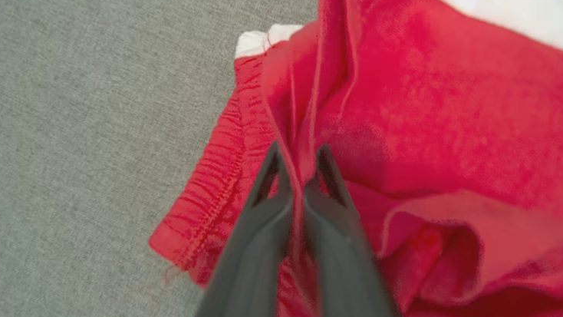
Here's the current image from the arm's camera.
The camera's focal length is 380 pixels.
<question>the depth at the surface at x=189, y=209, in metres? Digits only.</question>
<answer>0.144</answer>
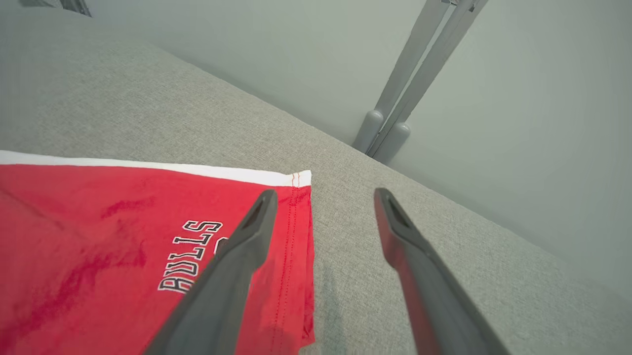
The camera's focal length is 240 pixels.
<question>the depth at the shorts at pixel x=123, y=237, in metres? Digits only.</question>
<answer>0.167</answer>
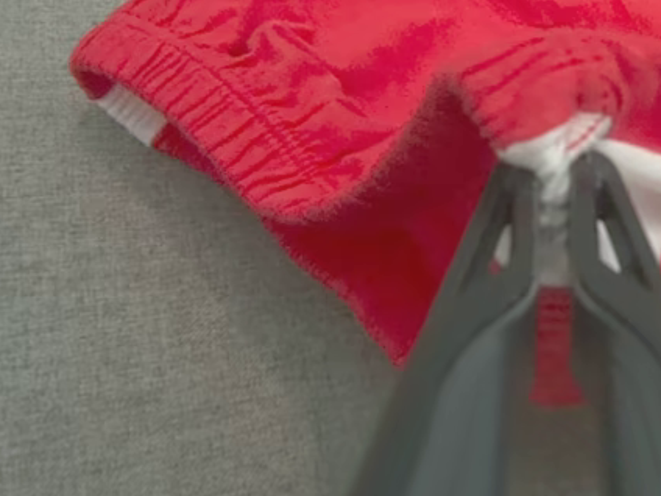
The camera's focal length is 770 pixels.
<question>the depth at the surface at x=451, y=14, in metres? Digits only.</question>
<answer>0.269</answer>
